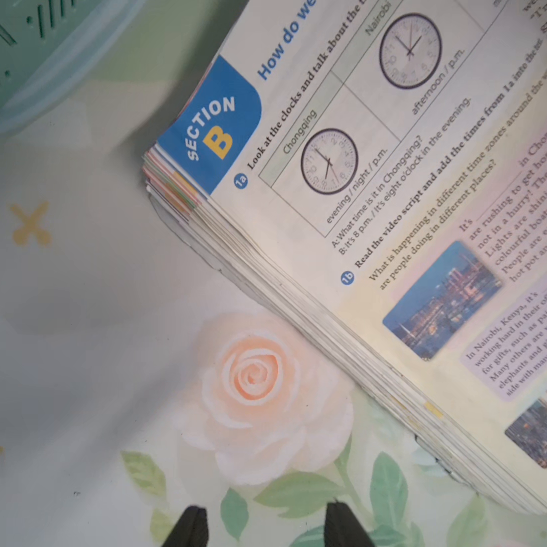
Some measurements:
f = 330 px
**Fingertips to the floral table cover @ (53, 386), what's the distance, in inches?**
Approximately 5.5 inches.

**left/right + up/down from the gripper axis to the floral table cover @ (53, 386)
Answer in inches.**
4.5 inches to the left, then 1.1 inches down.

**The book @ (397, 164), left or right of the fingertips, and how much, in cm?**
5.2 centimeters to the right.

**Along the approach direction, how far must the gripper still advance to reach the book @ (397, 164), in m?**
Approximately 0.084 meters.

